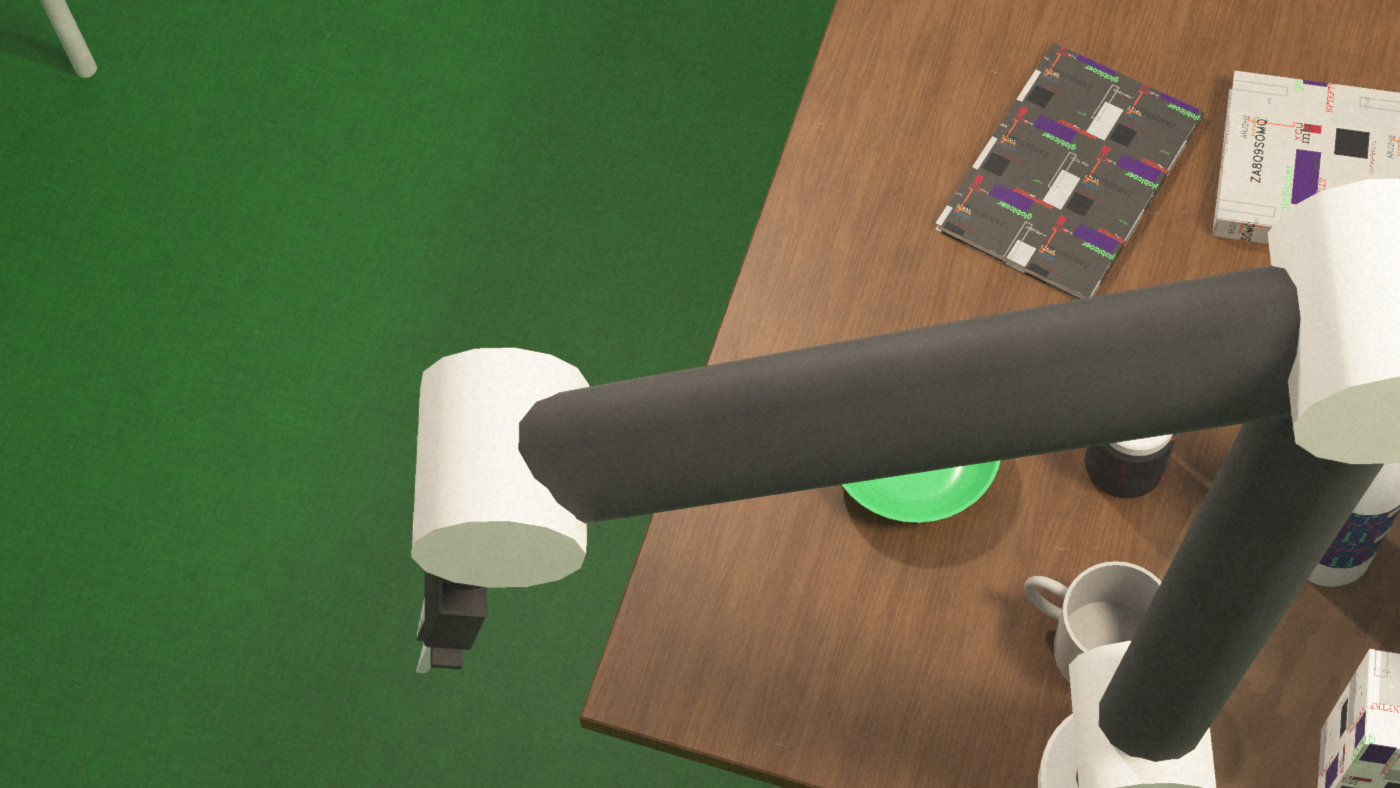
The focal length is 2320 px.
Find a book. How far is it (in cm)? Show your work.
Location: (1070, 172)
Edge pixels: (998, 127), (1142, 215)
Span in the image = √((1142 - 998)² + (215 - 127)²) = 169 px
True span ≈ 15.8 cm
Depth = focal length · true span / span in the image = 2320 · 15.8 / 169 = 216.9 cm
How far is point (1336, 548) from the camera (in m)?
1.88
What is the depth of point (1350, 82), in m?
2.18
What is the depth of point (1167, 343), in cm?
117.6
